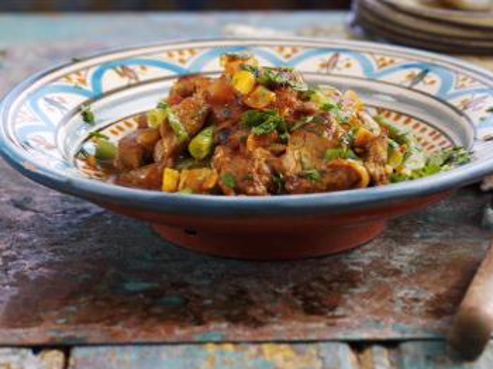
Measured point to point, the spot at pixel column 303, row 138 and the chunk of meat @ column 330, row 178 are 3.0 centimetres apart.
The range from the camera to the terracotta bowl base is 93.1 centimetres.
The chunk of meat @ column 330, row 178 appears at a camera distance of 92.5 centimetres.
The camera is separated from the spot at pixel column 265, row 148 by 94.3 centimetres.
